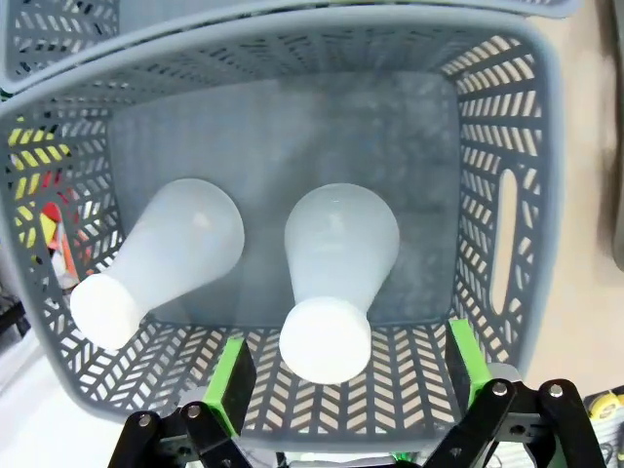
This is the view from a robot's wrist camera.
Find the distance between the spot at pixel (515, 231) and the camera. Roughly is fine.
6 in.
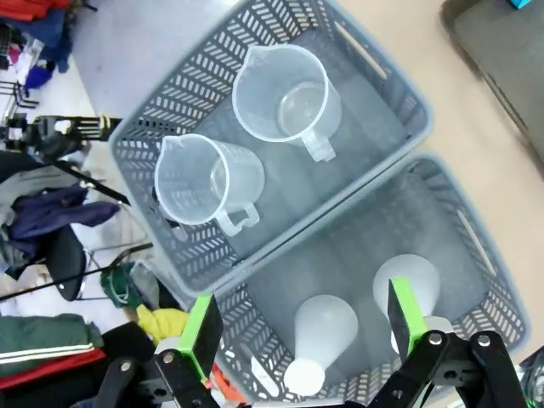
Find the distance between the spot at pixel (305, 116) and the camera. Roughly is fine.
15 in.
